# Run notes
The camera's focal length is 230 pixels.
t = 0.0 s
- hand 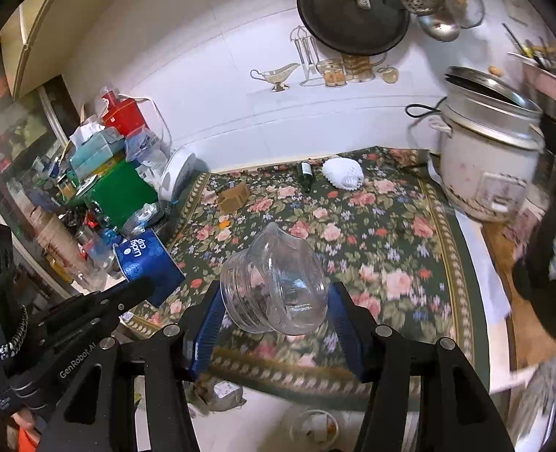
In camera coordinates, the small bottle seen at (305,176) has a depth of 22.4 inches.
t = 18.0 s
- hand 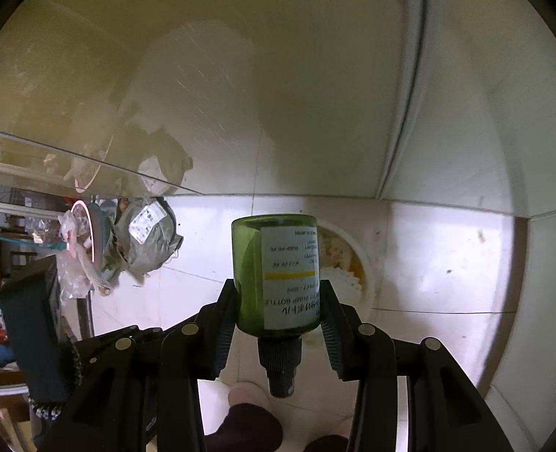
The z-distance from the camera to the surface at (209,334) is 2.9 inches.
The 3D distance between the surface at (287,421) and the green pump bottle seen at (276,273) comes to 23.4 inches.
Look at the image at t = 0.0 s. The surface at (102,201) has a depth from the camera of 20.5 inches.
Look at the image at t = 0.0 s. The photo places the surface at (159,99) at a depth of 22.7 inches.
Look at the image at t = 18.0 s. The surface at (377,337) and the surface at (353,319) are 0.7 inches apart.
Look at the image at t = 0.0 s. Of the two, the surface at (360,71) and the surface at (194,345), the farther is the surface at (360,71).
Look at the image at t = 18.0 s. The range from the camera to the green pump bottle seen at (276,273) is 3.7 inches.
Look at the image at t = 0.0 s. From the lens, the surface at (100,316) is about 4.1 inches away.
